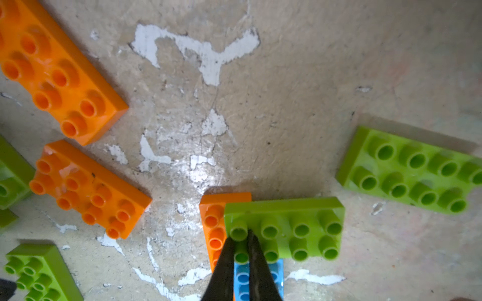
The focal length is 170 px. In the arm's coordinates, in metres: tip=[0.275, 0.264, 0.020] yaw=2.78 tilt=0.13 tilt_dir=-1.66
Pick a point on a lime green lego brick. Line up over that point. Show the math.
Lime green lego brick: at (286, 229)
Spot straight below the gripper: (240, 246)
Offset right in the image ≈ 0.025 m
Offset up in the image ≈ 0.010 m
Image right, in the arm's axes = (cos(yaw), sin(yaw)) = (cos(2.78), sin(2.78)) = (-0.935, 0.354)
Image up, in the arm's axes = (-sin(yaw), cos(yaw)) = (-0.354, -0.935)
Move = offset right × image right + offset up × image up = 0.025 × (-0.935, 0.354) + 0.010 × (-0.354, -0.935) = (-0.027, -0.001) m
New position = tip + move = (0.275, 0.264) + (-0.027, -0.001) = (0.248, 0.263) m
Distance to move = √((-0.027)² + (-0.001)²) = 0.027 m
Lined up already (within 0.02 m)? 0.027 ≥ 0.02, so no
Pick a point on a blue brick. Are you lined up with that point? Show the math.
Blue brick: at (242, 279)
Spot straight below the gripper: (240, 246)
Offset right in the image ≈ 0.002 m
Offset up in the image ≈ -0.024 m
Image right, in the arm's axes = (cos(yaw), sin(yaw)) = (cos(2.78), sin(2.78)) = (-0.935, 0.354)
Image up, in the arm's axes = (-sin(yaw), cos(yaw)) = (-0.354, -0.935)
Move = offset right × image right + offset up × image up = 0.002 × (-0.935, 0.354) + (-0.024) × (-0.354, -0.935) = (0.007, 0.023) m
New position = tip + move = (0.275, 0.264) + (0.007, 0.023) = (0.282, 0.287) m
Distance to move = √(0.007² + 0.023²) = 0.024 m
Lined up (within 0.02 m)? 0.024 ≥ 0.02, so no
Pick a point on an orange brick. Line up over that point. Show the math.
Orange brick: at (212, 224)
Spot straight below the gripper: (240, 246)
Offset right in the image ≈ -0.017 m
Offset up in the image ≈ 0.008 m
Image right, in the arm's axes = (cos(yaw), sin(yaw)) = (cos(2.78), sin(2.78)) = (-0.935, 0.354)
Image up, in the arm's axes = (-sin(yaw), cos(yaw)) = (-0.354, -0.935)
Move = offset right × image right + offset up × image up = -0.017 × (-0.935, 0.354) + 0.008 × (-0.354, -0.935) = (0.013, -0.013) m
New position = tip + move = (0.275, 0.264) + (0.013, -0.013) = (0.288, 0.251) m
Distance to move = √(0.013² + (-0.013)²) = 0.018 m
Lined up already (within 0.02 m)? 0.018 < 0.02, so yes
